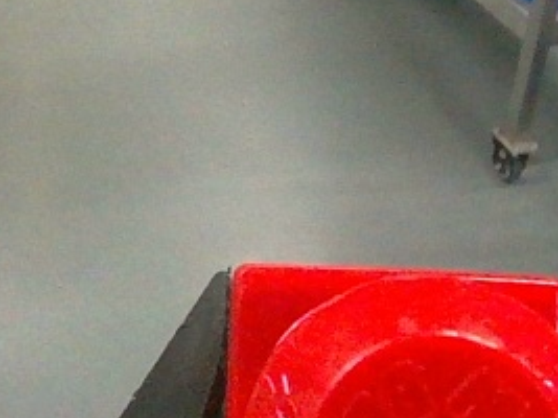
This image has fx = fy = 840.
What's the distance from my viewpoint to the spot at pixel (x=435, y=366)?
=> 6.5 centimetres.
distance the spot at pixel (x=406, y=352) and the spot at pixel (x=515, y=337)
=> 0.9 centimetres.
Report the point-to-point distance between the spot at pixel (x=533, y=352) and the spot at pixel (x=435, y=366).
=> 0.8 centimetres.
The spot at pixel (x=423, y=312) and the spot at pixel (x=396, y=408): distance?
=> 0.8 centimetres.
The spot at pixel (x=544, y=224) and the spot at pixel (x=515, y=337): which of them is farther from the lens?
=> The spot at pixel (x=544, y=224).
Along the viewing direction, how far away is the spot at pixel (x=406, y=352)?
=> 6.5 centimetres.
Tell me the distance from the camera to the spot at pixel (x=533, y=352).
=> 6.7 centimetres.
